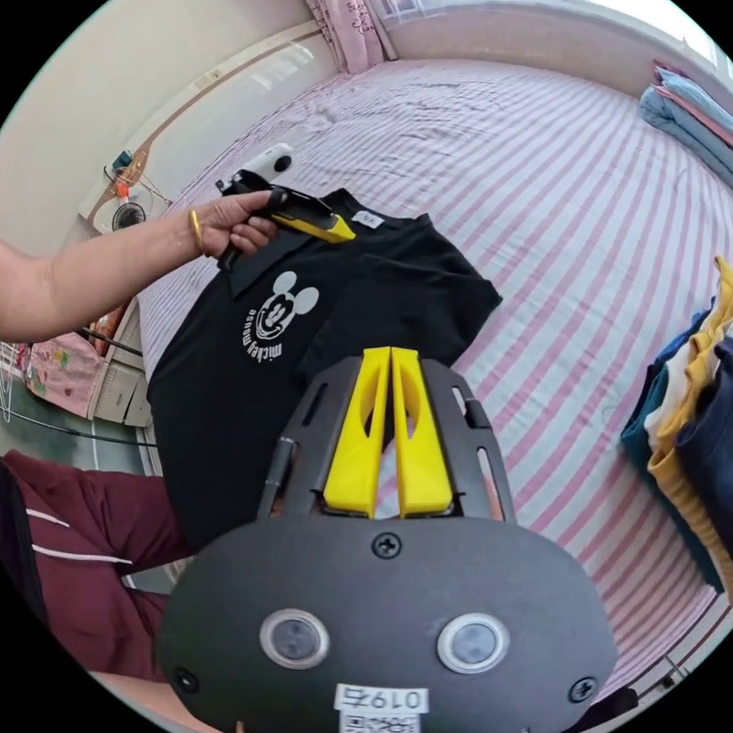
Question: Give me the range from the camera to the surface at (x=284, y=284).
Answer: 13.6 inches

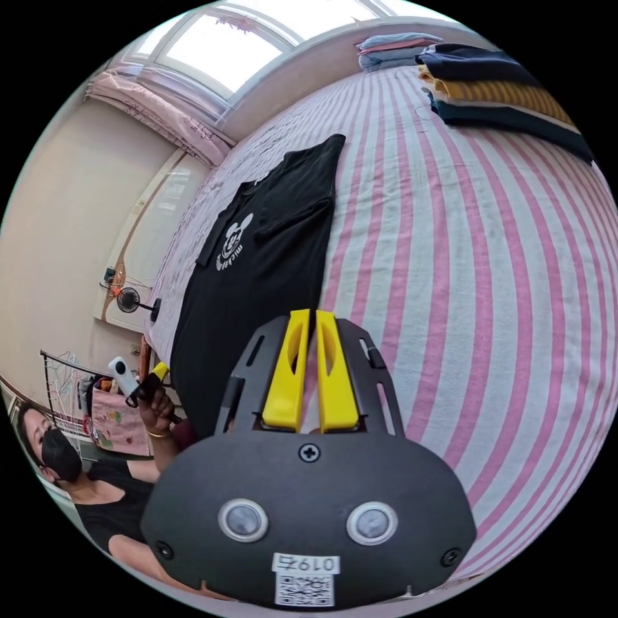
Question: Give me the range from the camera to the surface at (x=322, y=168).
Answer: 8.3 inches

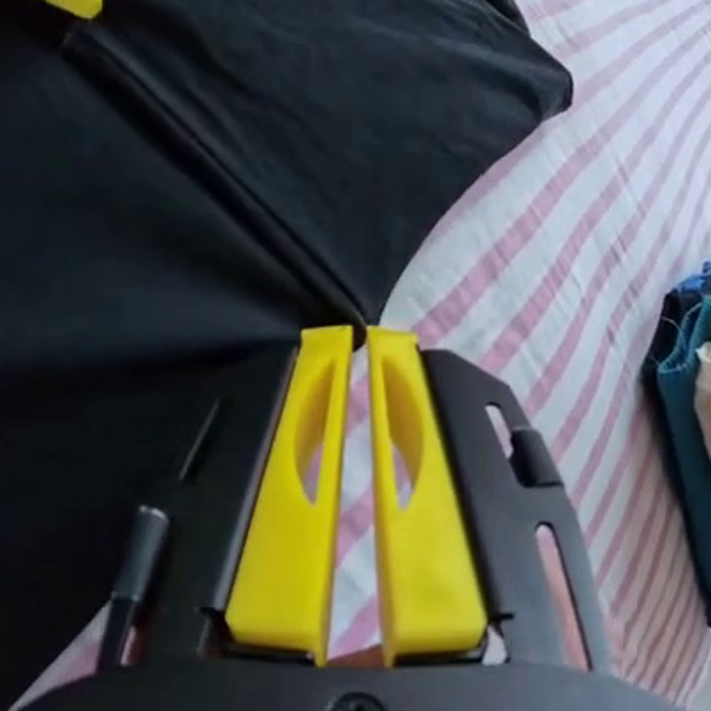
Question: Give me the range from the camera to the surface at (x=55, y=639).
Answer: 4.1 inches

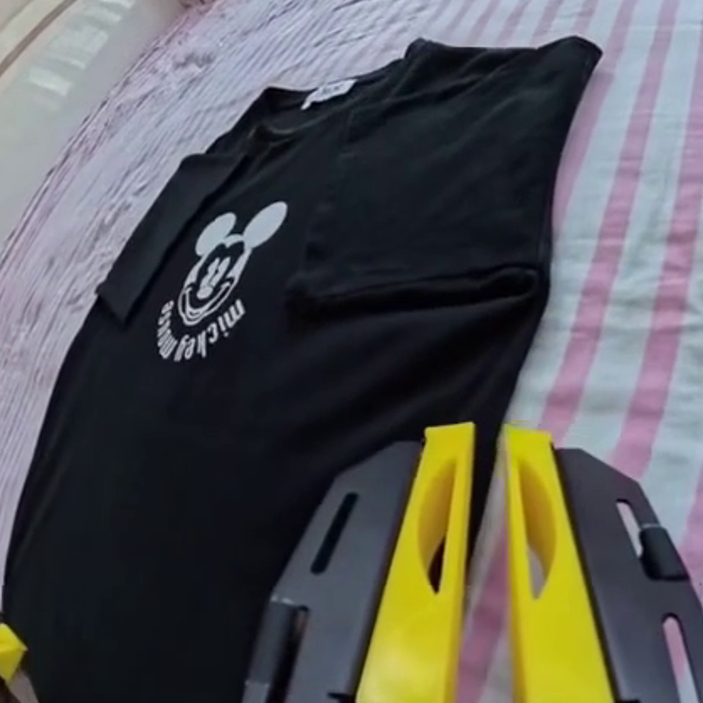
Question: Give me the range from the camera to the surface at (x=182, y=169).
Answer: 20.6 inches

